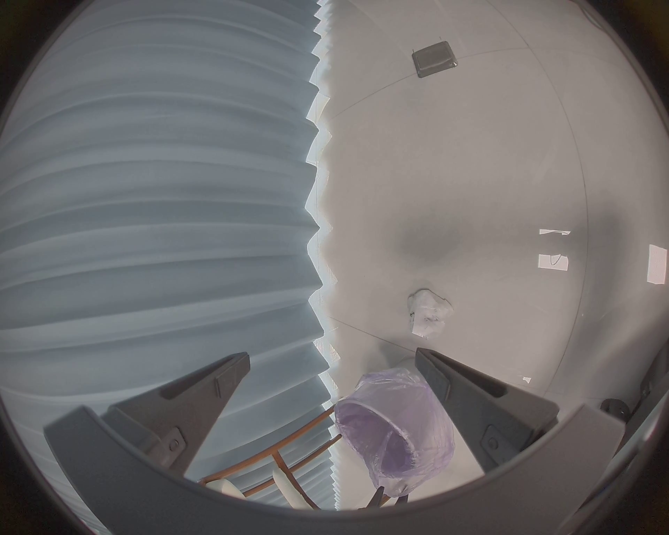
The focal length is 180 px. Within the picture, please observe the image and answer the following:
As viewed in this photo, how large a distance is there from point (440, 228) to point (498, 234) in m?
0.123

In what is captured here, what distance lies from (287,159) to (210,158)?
24.5 cm

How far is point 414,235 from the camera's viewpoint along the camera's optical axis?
410 millimetres

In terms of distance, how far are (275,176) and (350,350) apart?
0.672 m

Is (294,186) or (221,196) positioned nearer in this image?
(221,196)

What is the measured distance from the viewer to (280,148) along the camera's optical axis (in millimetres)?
509

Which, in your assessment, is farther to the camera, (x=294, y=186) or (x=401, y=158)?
(x=294, y=186)

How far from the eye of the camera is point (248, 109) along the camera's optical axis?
404 mm

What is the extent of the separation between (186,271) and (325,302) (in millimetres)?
504

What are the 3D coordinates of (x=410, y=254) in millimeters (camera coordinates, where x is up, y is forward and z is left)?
(31, 426, -187)

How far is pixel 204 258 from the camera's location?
0.450 m

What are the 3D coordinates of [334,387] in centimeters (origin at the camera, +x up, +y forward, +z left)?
(-59.5, 78.2, 0.2)

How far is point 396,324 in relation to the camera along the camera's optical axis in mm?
490

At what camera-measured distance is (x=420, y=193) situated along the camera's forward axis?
14.96 inches

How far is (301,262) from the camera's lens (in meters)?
0.658

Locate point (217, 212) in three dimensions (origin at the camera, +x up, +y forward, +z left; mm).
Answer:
(142, 415, 308)

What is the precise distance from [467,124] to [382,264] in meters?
0.400

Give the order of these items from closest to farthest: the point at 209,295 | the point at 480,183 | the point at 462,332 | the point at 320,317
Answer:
the point at 480,183
the point at 462,332
the point at 209,295
the point at 320,317

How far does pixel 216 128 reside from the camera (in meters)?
0.362

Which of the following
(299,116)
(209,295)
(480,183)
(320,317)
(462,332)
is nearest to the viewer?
(480,183)

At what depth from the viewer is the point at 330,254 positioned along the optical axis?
652mm

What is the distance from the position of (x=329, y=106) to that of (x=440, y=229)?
1.905 ft

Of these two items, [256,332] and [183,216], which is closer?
[183,216]
